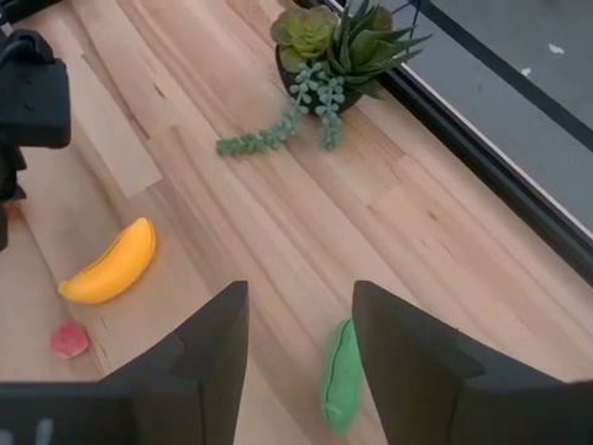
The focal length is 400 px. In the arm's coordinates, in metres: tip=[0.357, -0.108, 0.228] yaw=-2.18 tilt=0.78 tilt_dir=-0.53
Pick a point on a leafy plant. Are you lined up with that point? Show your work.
Leafy plant: pixel (372, 48)
Where the gripper would land if lowered vertically: (303, 366)
Error right in the picture ≈ 0.064 m
Error up in the picture ≈ 0.242 m
Picture right, in the arm's axes = (cos(yaw), sin(yaw)) = (cos(-2.18), sin(-2.18)) = (-0.572, -0.820)
Picture up, in the arm's axes = (-sin(yaw), cos(yaw)) = (0.820, -0.572)
Move = error right × picture right + error up × picture up = 0.064 × (-0.572, -0.820) + 0.242 × (0.820, -0.572) = (0.162, -0.191) m
New position = tip + move = (0.357, -0.108) + (0.162, -0.191) = (0.519, -0.299) m
Distance to move = √(0.162² + (-0.191)²) = 0.250 m
Lined up (within 0.02 m)? 0.250 ≥ 0.02, so no
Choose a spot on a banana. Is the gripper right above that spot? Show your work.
Banana: pixel (105, 278)
Where the gripper would land if lowered vertically: (303, 366)
Error right in the picture ≈ -0.163 m
Error up in the picture ≈ 0.066 m
Picture right, in the arm's axes = (cos(yaw), sin(yaw)) = (cos(-2.18), sin(-2.18)) = (-0.572, -0.820)
Picture up, in the arm's axes = (-sin(yaw), cos(yaw)) = (0.820, -0.572)
Move = error right × picture right + error up × picture up = -0.163 × (-0.572, -0.820) + 0.066 × (0.820, -0.572) = (0.147, 0.096) m
New position = tip + move = (0.357, -0.108) + (0.147, 0.096) = (0.504, -0.012) m
Distance to move = √(0.147² + 0.096²) = 0.176 m
Lined up (within 0.02 m)? 0.176 ≥ 0.02, so no
